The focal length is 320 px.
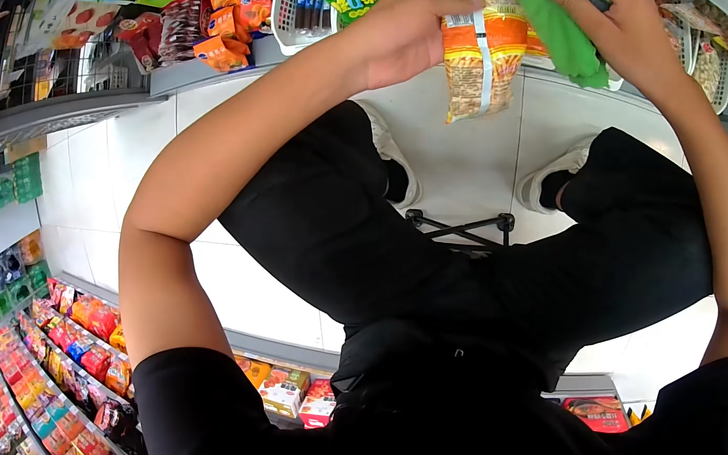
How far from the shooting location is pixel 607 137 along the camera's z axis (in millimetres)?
404

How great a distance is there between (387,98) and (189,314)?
62.9 cm

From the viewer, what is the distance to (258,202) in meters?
0.29

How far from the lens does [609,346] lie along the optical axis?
0.78 m

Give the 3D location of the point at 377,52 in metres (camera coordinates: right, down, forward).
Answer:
(0.007, -0.131, 0.213)

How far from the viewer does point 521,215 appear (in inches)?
27.30

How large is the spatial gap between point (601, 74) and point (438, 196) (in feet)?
1.97

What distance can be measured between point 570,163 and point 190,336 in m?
0.69

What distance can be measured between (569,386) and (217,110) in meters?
1.07

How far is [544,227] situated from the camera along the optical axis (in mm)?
662

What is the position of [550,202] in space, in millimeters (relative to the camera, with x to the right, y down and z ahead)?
(365, -57, 556)

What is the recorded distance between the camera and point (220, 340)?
0.764ft

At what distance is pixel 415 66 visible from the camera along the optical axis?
0.25 m

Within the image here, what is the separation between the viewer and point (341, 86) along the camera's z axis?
0.781ft

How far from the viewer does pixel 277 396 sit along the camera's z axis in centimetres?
78.9

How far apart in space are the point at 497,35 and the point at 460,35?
0.111 feet

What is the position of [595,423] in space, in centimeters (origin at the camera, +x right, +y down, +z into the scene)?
(62.7, 52.7, 58.0)
